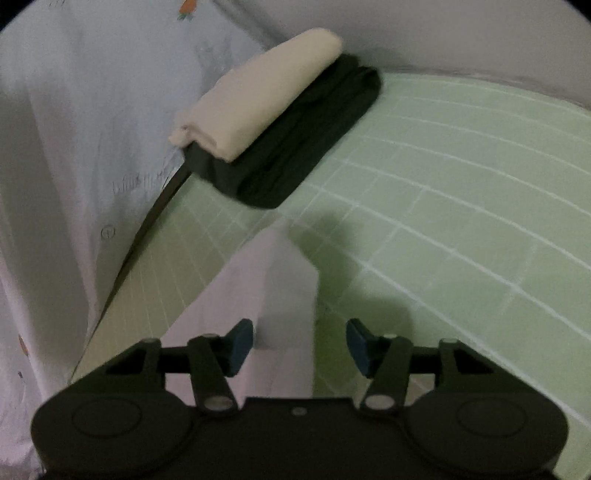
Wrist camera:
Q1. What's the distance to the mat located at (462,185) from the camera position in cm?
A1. around 16.2 cm

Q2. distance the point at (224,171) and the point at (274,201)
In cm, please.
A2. around 5.9 cm

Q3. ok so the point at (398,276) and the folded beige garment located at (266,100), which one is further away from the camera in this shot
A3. the folded beige garment located at (266,100)

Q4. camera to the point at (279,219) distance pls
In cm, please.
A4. around 25.6 cm

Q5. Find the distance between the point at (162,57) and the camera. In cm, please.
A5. around 31.7 cm

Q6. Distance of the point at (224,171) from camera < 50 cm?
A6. yes

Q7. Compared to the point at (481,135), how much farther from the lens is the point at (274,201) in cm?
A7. around 9.4 cm

